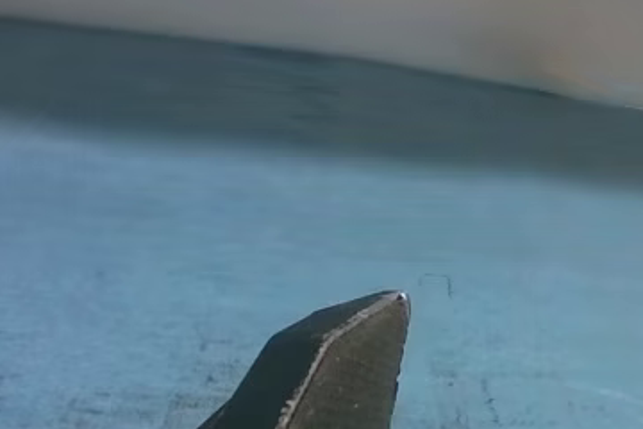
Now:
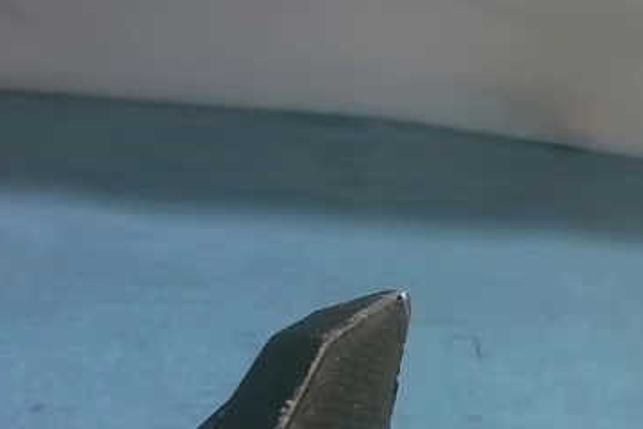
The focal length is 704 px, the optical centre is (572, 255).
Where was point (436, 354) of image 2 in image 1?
[407, 291]
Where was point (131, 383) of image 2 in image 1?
[91, 312]
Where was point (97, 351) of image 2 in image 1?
[54, 280]
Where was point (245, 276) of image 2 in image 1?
[209, 209]
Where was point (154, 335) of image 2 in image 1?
[114, 265]
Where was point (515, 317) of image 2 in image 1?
[487, 257]
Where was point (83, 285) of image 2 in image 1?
[36, 213]
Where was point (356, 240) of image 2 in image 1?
[324, 178]
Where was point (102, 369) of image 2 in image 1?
[60, 297]
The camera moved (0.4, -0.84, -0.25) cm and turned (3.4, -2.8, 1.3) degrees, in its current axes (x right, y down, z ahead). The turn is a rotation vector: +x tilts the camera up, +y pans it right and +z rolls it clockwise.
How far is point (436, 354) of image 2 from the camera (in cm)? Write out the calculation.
In image 1: (407, 291)
Lens distortion: small
Corrected for the turn = (407, 291) rotated by (-3.4, 2.8, -1.3) degrees = (444, 336)
Disparity in y = 336 - 354 = -18 px
Pixels from centre = 336 - 255 = 81 px
Depth = (focal length * move down - pixels from centre * move ahead) / disparity = (704 * (-0.84) - 81 * (-0.25)) / (-18) = (-591.36 - (-20.25)) / (-18) = -571.11 / (-18) = 31.7 cm
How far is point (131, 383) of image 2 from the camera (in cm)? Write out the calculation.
In image 1: (91, 312)
Lens distortion: too large to triangulate
Depth ~ 26.4 cm
